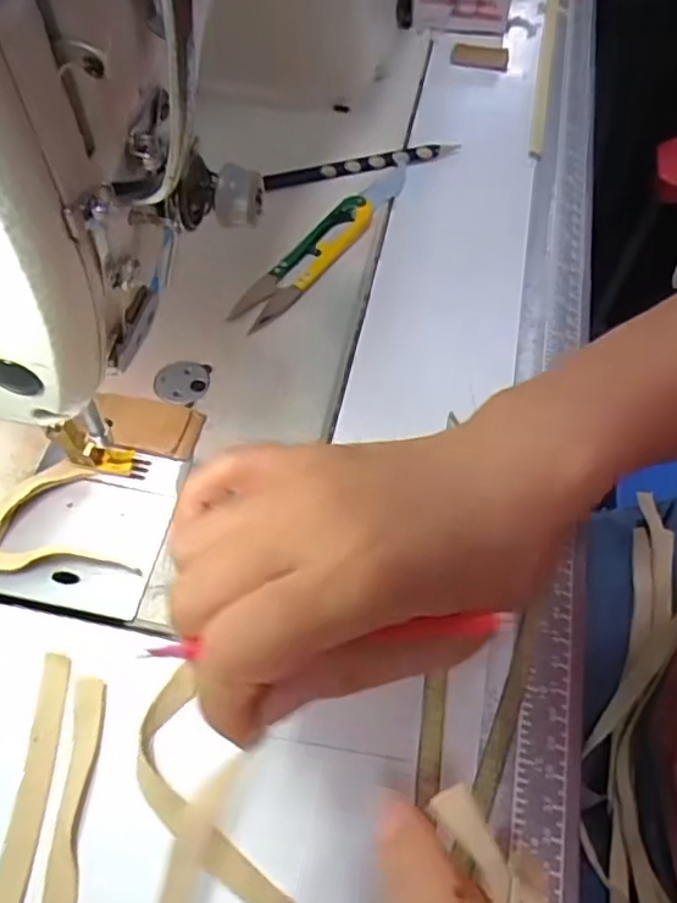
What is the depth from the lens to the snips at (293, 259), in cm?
36.3
